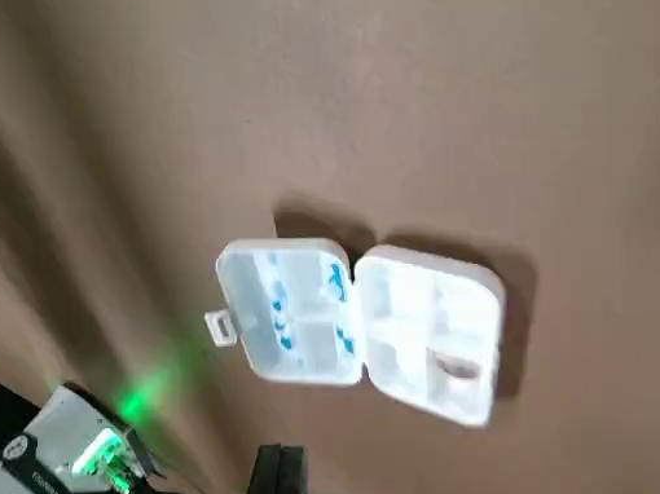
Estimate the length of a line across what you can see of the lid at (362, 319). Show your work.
True size: about 15.8 cm
Endpoints: (221, 287), (498, 350)
Size in the image = sqrt((498 - 221)^2 + (350 - 287)^2) = 284 px
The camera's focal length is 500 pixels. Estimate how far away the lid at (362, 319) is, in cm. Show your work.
Depth = focal length * true size / size in the image = 500 * 15.8 / 284 = 27.8 cm
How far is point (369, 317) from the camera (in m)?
0.280
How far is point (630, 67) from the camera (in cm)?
15.9
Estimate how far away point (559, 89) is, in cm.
17.3
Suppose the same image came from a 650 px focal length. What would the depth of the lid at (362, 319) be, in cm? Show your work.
Depth = focal length * true size / size in the image = 650 * 15.8 / 284 = 36.2 cm
